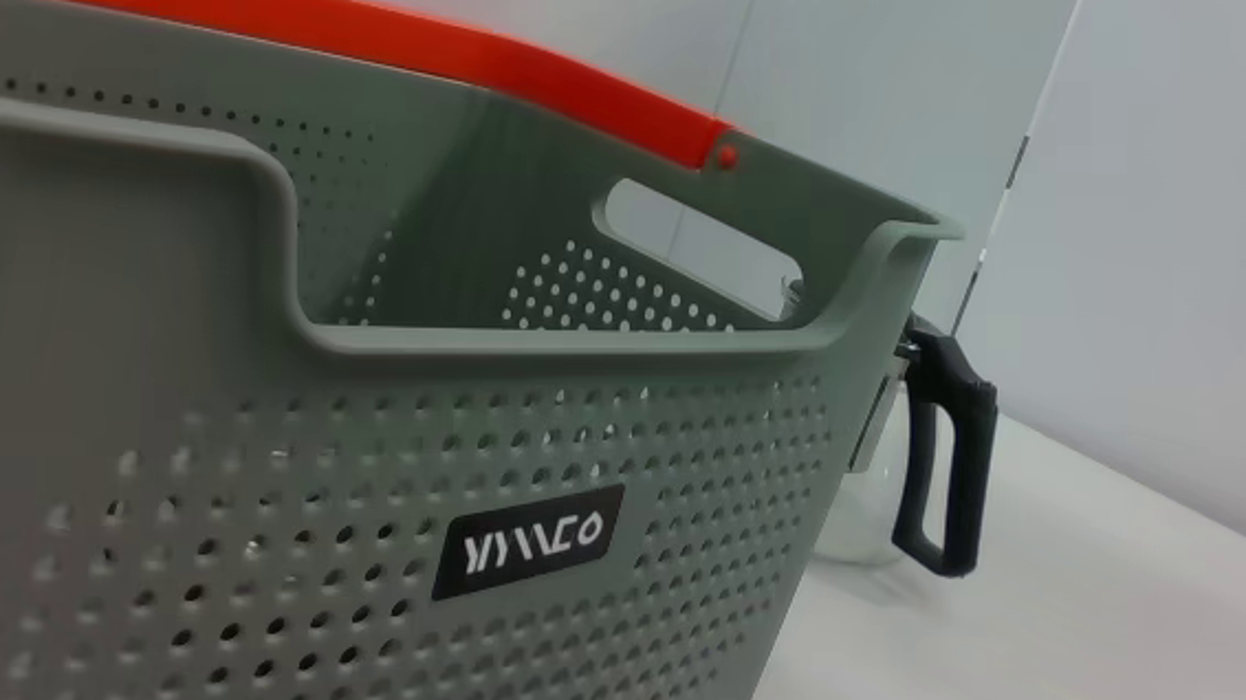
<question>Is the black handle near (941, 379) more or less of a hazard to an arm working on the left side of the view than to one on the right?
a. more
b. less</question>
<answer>b. less</answer>
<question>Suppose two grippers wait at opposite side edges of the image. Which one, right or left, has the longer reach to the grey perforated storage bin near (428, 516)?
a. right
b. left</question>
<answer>a. right</answer>
